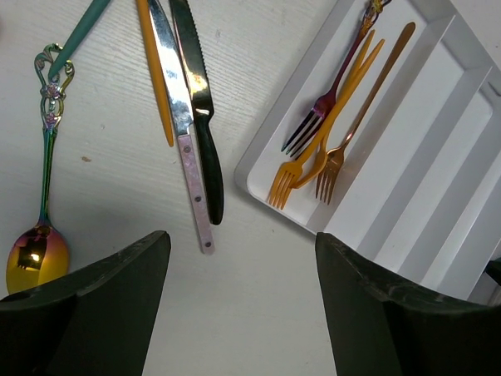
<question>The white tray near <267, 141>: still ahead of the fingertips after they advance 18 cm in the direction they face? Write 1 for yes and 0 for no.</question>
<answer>0</answer>
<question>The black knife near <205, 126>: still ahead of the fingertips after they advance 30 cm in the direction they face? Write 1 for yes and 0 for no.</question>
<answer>0</answer>
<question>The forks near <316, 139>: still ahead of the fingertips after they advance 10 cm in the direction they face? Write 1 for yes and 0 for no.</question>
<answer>1</answer>
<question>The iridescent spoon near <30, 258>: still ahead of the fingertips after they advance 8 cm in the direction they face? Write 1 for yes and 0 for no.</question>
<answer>0</answer>
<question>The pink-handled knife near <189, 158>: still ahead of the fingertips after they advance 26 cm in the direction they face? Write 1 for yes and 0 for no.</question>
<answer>0</answer>
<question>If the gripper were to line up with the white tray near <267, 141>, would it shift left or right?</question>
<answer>right</answer>
